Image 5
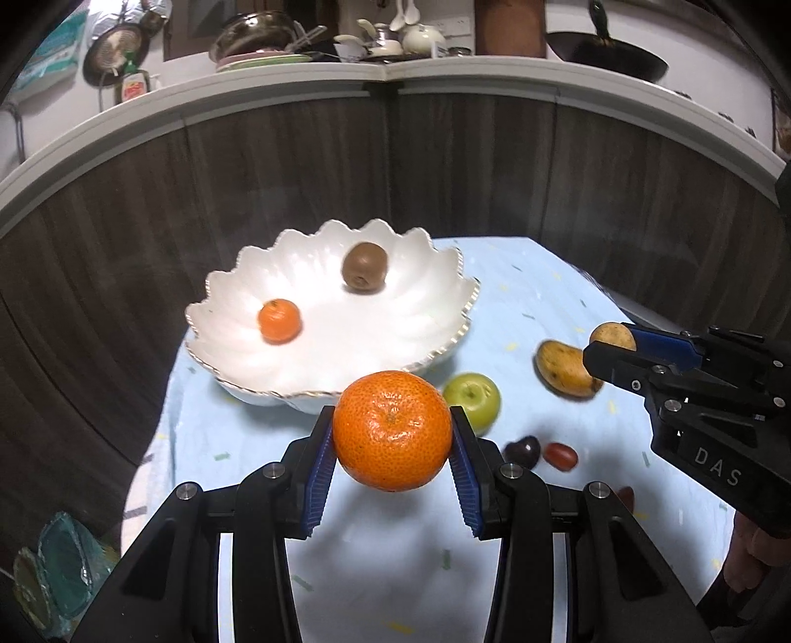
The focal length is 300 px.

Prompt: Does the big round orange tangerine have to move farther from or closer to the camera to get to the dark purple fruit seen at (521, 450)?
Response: farther

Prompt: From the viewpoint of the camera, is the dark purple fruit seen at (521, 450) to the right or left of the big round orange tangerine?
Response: right

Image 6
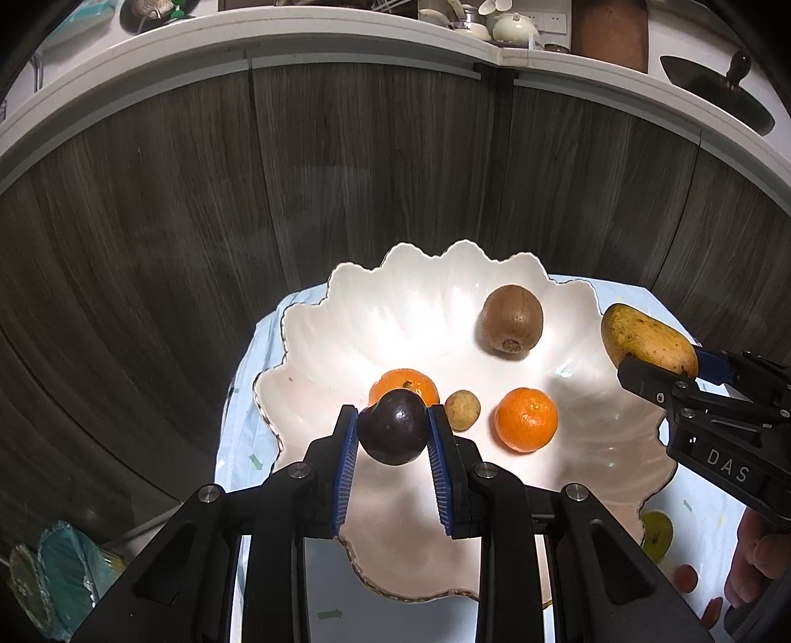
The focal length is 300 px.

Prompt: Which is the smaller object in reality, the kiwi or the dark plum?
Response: the dark plum

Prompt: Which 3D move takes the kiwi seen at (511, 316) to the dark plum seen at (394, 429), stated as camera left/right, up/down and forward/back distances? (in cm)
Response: 9.6 cm to the left, 4.9 cm down, 12.7 cm back

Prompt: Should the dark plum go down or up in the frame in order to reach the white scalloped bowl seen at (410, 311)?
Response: up

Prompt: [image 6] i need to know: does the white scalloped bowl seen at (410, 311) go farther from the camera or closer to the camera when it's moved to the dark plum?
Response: closer

